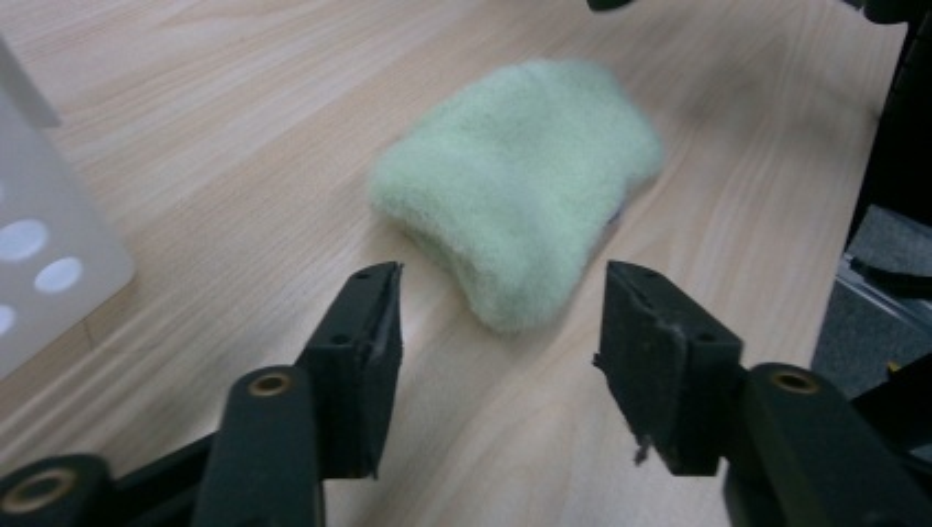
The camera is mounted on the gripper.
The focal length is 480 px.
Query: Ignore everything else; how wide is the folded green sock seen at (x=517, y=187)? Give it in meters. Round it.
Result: Approximately 0.07 meters.
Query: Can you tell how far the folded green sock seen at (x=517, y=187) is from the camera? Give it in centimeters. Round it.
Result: Depth: 14 centimeters.
